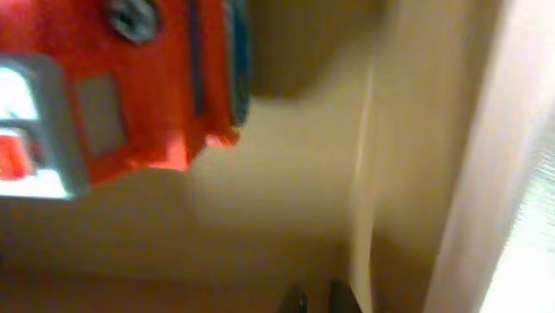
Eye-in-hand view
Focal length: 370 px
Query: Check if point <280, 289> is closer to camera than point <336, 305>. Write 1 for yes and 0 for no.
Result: 0
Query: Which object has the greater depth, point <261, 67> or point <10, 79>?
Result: point <261, 67>
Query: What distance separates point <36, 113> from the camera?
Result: approximately 2.8 inches
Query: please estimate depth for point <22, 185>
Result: approximately 3.1 inches
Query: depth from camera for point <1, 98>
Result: approximately 2.8 inches
